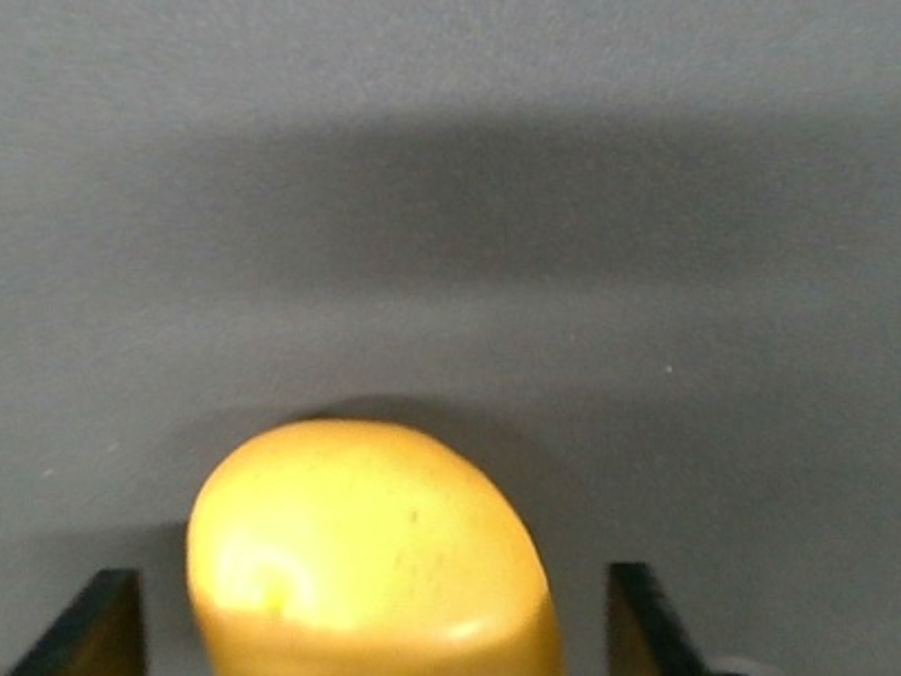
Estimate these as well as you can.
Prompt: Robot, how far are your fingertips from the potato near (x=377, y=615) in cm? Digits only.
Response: 4.7

